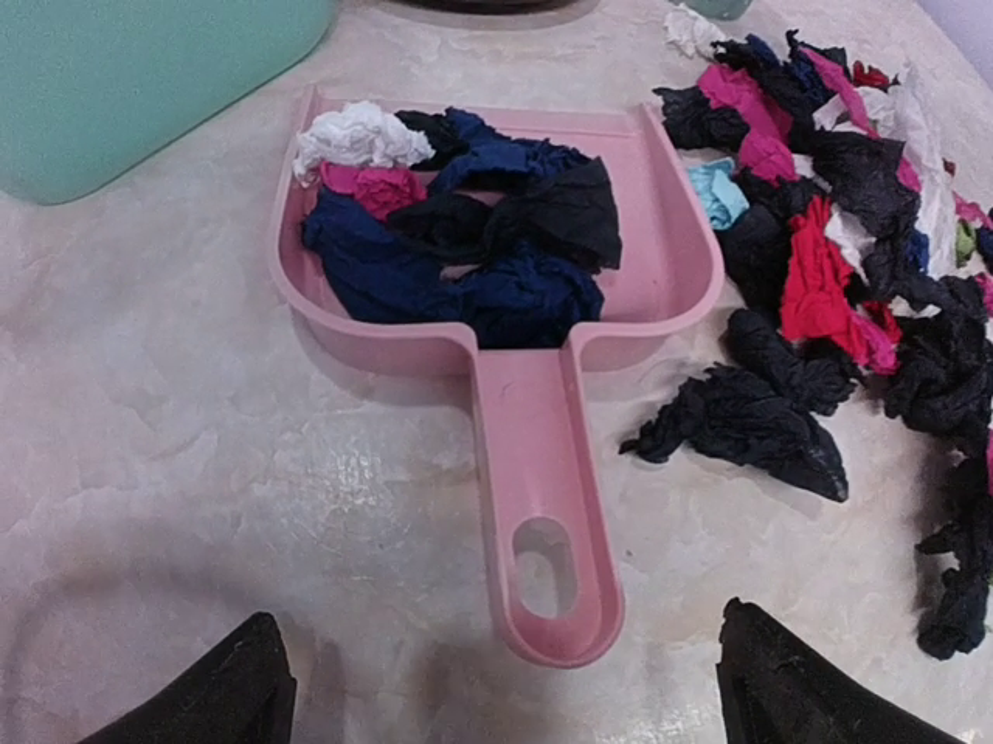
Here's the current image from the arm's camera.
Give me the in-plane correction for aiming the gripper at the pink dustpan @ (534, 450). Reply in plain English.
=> In the wrist camera view, aligning the jaws with the pink dustpan @ (534, 450) takes a move of 0.008 m to the right and 0.013 m up.
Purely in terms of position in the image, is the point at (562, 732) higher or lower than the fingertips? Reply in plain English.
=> The point at (562, 732) is lower in the image.
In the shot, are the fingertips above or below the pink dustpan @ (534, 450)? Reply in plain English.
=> The fingertips appear below the pink dustpan @ (534, 450) in the shot.
